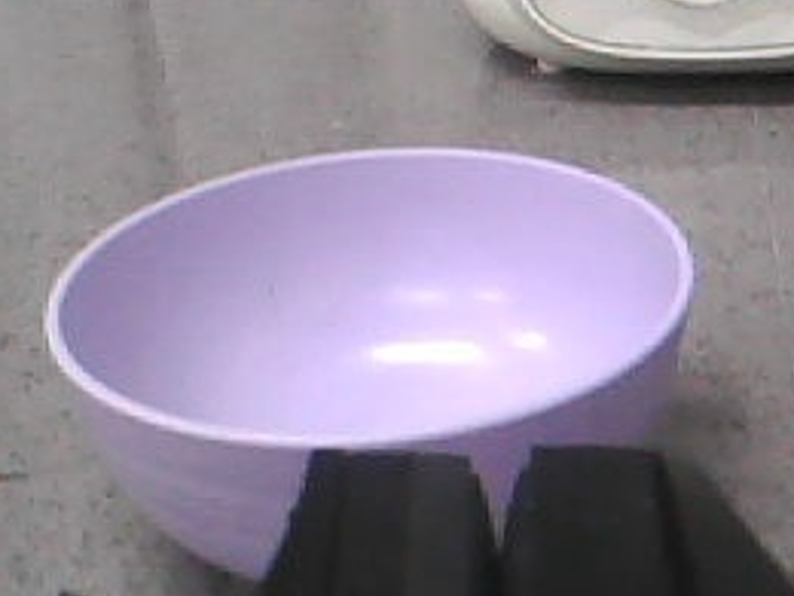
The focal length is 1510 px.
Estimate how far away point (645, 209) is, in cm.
33.8
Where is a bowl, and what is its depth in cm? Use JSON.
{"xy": [474, 304], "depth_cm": 36.4}
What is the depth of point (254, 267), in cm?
36.2
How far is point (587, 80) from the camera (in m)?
0.61
